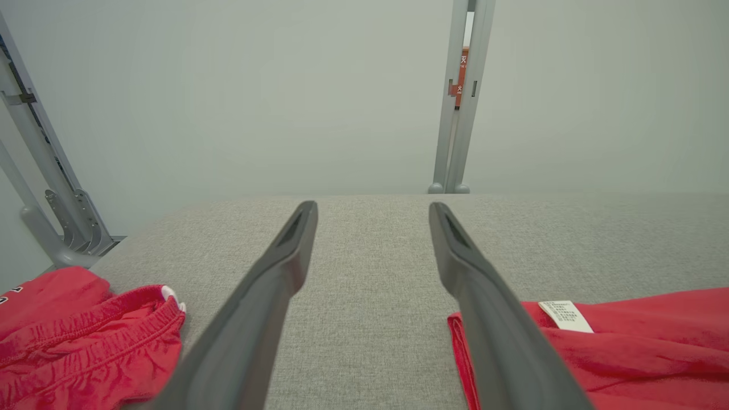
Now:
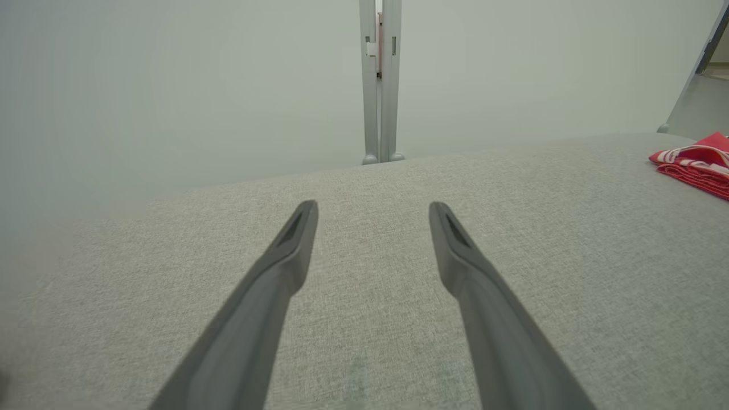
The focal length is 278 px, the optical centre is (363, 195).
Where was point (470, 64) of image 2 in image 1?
[546, 108]
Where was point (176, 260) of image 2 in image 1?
hidden
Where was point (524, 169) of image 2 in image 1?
[596, 217]
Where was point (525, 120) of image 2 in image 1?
[599, 166]
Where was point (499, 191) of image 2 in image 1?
[570, 234]
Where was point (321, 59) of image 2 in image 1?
[406, 95]
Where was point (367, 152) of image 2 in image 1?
[434, 181]
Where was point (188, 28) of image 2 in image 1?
[302, 63]
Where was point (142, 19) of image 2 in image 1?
[268, 53]
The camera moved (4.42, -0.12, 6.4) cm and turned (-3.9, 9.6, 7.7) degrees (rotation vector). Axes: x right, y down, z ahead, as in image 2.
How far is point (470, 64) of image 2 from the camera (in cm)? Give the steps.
Match in image 1: (546, 108)
Lens distortion: small
Without the rotation = (546, 108) rotated by (3.9, -9.6, -7.7) degrees = (476, 76)
Disparity in y = 76 − 64 = 12 px
Pixels from centre = 76 − 195 = -119 px
Depth = (focal length × move down − pixels from centre × move ahead) / disparity = (278 × (-0.12) − (-119) × 6.4) / 12 = (-33.36 − (-761.6)) / 12 = 728.24 / 12 = 60.7 cm
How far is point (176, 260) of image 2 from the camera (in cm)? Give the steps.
Match in image 1: hidden, so can't triangulate
Estimated depth ≈ 23.3 cm
